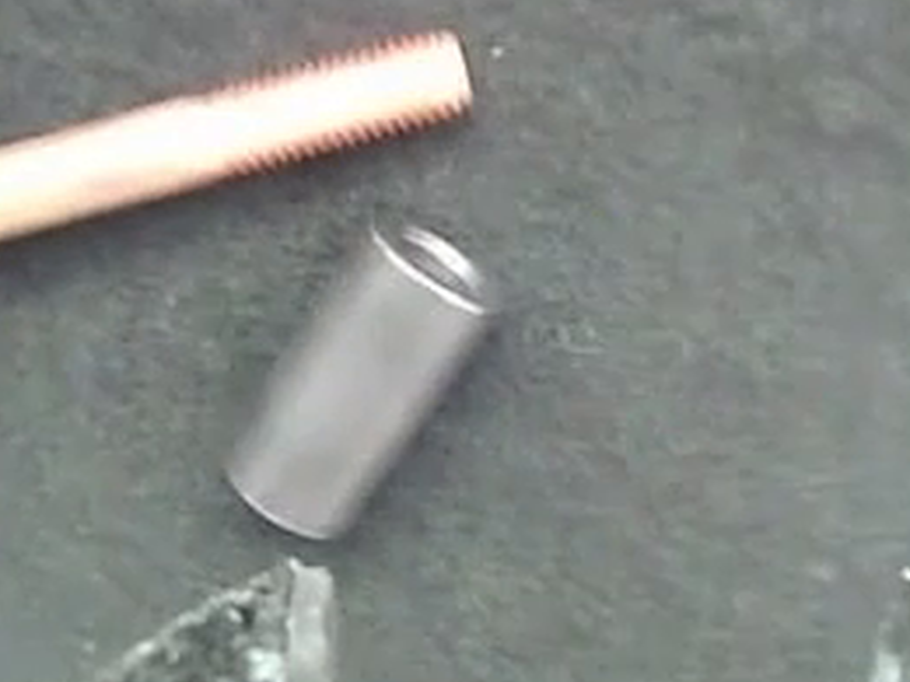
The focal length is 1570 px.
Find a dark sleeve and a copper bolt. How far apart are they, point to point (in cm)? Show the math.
Dark sleeve: pixel (362, 382), depth ≈ 16.9 cm
Copper bolt: pixel (127, 166), depth ≈ 16.7 cm
Offset across the image ≈ 3.4 cm
Depth offset = 16.9 - 16.7 = 0.2 cm
Distance = √(offset across the image² + depth offset²) = √(3.4² + 0.2²) = 3.4 cm
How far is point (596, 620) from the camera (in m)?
0.195
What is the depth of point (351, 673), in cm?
20.0
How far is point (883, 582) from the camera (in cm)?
19.1
